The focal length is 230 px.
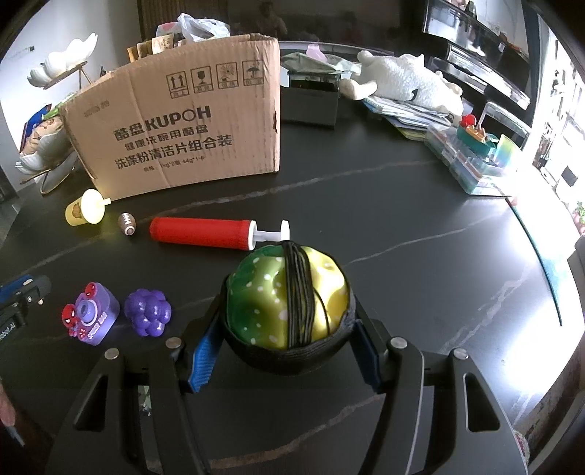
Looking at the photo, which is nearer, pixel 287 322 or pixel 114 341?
pixel 287 322

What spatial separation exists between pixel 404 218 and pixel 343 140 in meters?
0.16

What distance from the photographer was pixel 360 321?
8.7 cm

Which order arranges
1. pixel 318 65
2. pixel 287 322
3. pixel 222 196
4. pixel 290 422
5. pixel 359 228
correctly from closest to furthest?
pixel 287 322 → pixel 290 422 → pixel 359 228 → pixel 222 196 → pixel 318 65

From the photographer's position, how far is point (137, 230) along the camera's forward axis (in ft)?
0.67

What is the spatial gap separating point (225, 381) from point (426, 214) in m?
0.26

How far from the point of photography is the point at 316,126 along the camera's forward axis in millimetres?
327

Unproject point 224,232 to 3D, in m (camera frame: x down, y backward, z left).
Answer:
(-0.005, -0.177, 0.050)

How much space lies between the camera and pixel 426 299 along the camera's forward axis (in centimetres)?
16.4

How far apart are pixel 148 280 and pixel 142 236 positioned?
5.6 centimetres

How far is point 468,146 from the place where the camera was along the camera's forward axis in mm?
256

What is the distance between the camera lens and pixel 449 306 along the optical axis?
0.16 meters

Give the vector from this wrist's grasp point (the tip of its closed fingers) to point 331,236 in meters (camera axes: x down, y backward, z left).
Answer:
(-0.039, -0.073, -0.039)

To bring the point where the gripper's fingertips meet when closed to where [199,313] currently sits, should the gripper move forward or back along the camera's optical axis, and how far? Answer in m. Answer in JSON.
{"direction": "forward", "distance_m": 0.028}

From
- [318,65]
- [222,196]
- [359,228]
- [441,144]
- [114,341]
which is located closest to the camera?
[114,341]

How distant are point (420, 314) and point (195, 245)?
8.15 inches

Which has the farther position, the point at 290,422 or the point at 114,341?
the point at 114,341

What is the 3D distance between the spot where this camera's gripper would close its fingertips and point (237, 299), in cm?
5.5

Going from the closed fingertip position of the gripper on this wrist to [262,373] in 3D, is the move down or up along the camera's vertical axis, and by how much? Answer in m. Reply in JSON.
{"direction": "down", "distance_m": 0.056}

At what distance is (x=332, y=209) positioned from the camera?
0.22 metres

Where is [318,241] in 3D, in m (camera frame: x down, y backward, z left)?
(0.002, -0.199, -0.028)

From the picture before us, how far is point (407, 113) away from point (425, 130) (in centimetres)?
5.2

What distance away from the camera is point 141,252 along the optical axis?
0.617 ft

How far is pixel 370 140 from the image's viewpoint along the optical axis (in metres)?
0.31

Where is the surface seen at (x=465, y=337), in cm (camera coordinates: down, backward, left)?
(8.8, -13.9, -16.0)

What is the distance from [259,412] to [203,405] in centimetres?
4.0

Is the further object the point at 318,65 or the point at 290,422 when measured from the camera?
the point at 318,65
